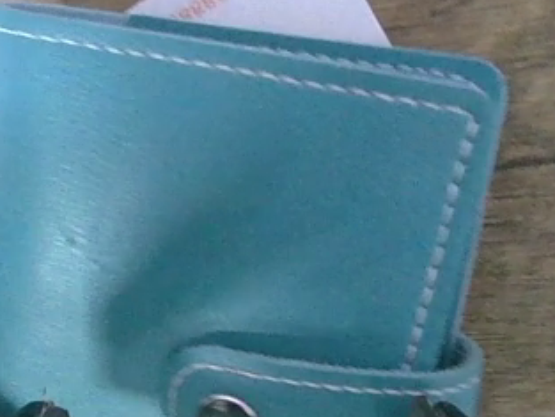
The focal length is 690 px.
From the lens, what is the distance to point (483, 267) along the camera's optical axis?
111mm

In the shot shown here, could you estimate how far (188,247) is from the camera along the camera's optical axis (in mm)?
98

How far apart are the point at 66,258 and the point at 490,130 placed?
6.2cm

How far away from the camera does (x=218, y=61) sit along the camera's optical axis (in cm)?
9.2

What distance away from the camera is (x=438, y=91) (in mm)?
90

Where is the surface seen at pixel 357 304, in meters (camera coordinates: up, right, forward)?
(-0.013, 0.011, 0.096)

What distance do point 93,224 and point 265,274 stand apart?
0.086 ft

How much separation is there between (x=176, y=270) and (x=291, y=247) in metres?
0.02

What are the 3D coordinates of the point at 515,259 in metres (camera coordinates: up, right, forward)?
(-0.008, 0.037, 0.110)

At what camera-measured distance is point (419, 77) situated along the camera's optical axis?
90mm

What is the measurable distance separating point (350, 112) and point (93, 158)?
0.122 feet

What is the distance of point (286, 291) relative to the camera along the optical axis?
9.7 centimetres

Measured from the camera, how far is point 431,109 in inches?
3.56

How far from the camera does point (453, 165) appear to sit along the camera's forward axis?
0.302 ft

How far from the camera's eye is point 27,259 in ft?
0.34

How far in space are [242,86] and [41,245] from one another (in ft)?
0.13

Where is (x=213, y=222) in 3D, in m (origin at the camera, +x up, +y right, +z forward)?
(-0.002, -0.009, 0.097)

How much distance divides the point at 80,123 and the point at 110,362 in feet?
0.12
